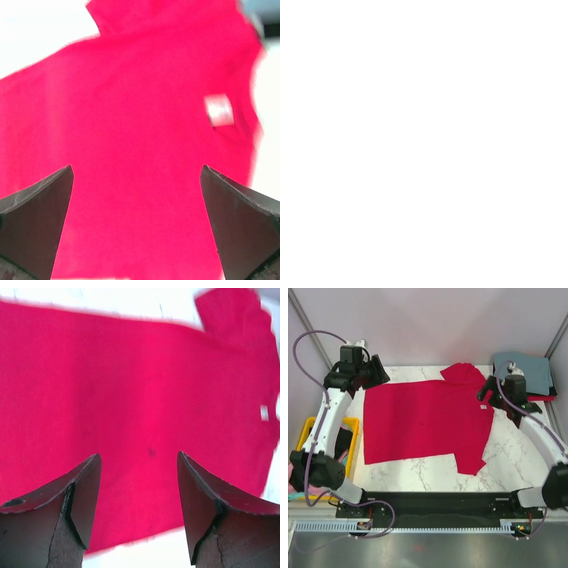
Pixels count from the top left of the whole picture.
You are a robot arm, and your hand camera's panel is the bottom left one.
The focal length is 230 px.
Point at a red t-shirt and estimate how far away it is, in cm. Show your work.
Pixel: (126, 393)
Edges: (126, 318), (132, 541)
Span in pixels = sqrt((132 - 126)**2 + (541 - 318)**2) = 223 px
Actual span ~ 43.1 cm
Depth = focal length * actual span / span in pixels = 230 * 43.1 / 223 = 44.5 cm
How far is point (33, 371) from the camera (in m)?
0.375
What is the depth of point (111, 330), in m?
0.422
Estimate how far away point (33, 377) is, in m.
0.375
